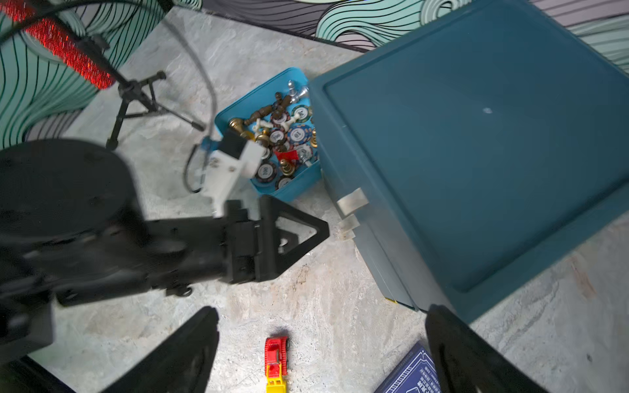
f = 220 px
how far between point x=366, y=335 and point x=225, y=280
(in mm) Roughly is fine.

219 millimeters

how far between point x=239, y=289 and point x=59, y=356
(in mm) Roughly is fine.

279 millimeters

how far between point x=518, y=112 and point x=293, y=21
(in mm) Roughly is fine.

529 millimeters

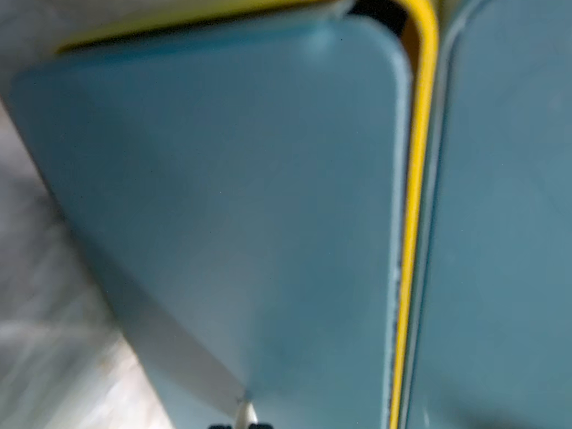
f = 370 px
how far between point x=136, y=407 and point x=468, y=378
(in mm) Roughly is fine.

94 millimeters

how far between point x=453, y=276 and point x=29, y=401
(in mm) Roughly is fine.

93 millimeters

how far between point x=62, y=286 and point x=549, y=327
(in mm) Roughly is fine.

100 millimeters

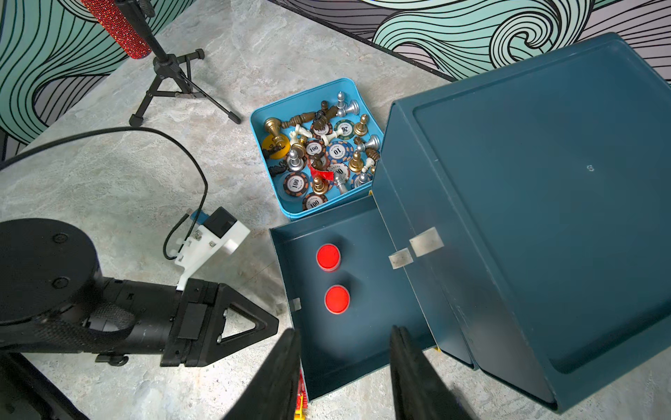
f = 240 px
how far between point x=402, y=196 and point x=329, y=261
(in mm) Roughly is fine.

164 millimeters

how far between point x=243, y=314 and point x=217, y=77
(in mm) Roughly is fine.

420 millimeters

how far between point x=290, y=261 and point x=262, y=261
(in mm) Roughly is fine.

40 millimeters

